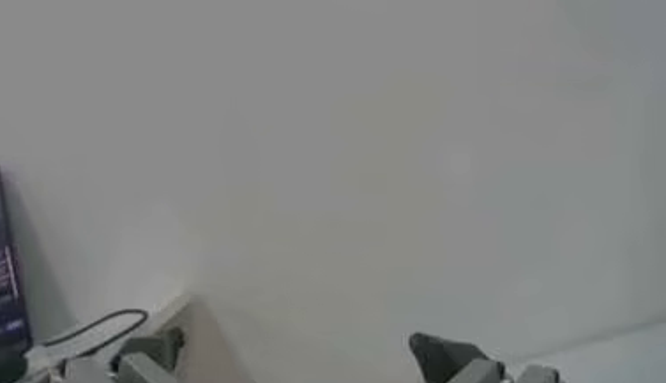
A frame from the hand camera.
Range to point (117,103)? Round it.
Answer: 67 cm
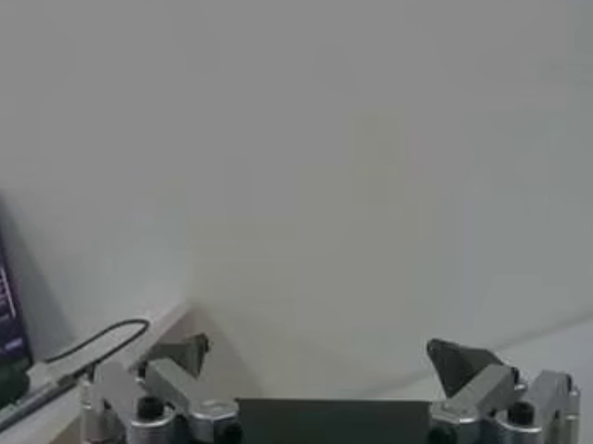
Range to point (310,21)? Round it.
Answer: 61 cm
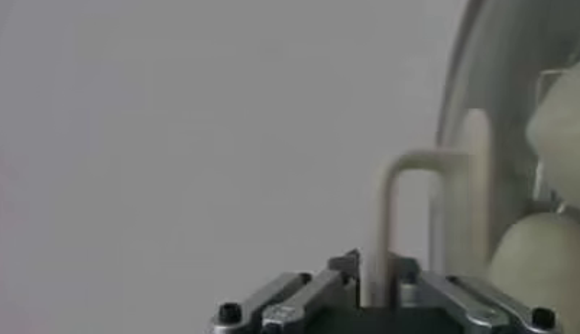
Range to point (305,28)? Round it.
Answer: 49 cm
